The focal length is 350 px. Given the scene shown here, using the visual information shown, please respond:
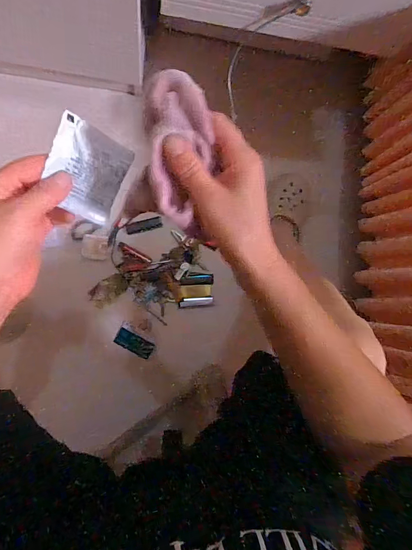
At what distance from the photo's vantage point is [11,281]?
0.254m

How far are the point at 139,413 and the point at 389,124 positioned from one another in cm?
81.0

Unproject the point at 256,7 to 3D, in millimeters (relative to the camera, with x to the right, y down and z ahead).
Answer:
(82, -430, 560)

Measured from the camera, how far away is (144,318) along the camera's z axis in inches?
30.95

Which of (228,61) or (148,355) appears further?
(148,355)

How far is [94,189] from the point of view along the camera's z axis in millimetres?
305

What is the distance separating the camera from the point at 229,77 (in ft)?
2.092

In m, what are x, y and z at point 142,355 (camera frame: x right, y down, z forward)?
(-0.141, 0.179, 0.776)

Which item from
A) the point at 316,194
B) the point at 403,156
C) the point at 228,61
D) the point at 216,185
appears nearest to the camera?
the point at 216,185

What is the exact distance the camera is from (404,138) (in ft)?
2.308

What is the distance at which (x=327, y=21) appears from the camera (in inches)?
21.52

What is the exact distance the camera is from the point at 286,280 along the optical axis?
27.5cm

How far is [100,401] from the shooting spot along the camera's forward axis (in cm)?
74.4

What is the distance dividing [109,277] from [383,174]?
0.637m

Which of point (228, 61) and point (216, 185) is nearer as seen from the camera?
point (216, 185)

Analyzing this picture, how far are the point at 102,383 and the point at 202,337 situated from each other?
0.238 metres

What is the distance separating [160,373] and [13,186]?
23.06 inches

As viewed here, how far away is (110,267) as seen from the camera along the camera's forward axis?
0.766 m

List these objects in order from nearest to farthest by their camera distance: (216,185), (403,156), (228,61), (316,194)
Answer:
(216,185)
(228,61)
(403,156)
(316,194)

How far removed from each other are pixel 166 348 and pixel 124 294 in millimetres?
152

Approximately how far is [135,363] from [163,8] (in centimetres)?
68.2

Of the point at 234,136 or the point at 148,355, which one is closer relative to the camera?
the point at 234,136

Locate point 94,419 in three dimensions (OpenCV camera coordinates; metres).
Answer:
(-0.234, 0.305, 0.735)
